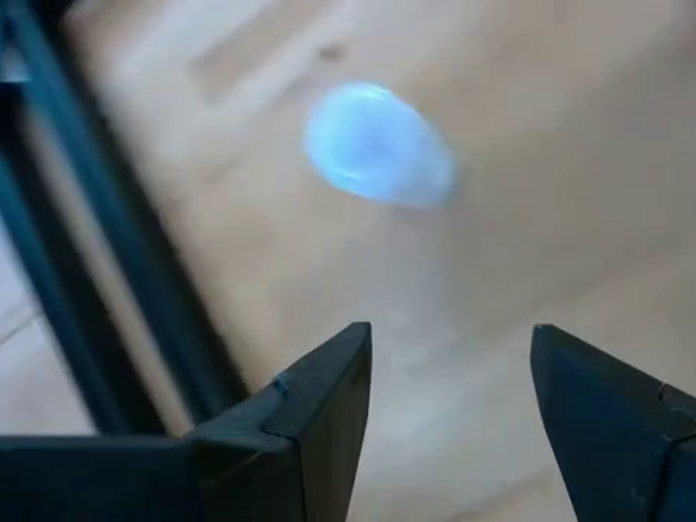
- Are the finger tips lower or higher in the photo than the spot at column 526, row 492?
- higher
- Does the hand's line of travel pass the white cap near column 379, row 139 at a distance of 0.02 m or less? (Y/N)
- N
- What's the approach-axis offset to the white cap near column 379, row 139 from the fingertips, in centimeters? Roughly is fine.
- 11 cm
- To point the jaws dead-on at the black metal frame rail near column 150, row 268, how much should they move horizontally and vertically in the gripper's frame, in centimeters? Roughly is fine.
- left by 14 cm, down by 2 cm
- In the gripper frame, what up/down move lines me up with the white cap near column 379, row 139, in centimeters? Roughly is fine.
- up by 4 cm
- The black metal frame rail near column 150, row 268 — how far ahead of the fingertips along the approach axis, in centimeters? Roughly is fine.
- 11 cm
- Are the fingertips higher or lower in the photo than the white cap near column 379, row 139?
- lower
